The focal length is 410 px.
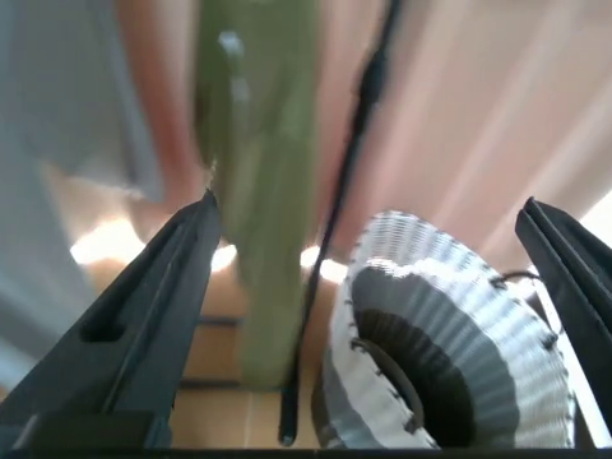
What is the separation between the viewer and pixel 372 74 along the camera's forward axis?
439 mm

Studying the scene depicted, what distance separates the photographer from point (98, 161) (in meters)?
0.58

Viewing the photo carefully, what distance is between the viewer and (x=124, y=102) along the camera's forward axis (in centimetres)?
55.4

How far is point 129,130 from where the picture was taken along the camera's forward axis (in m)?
0.59
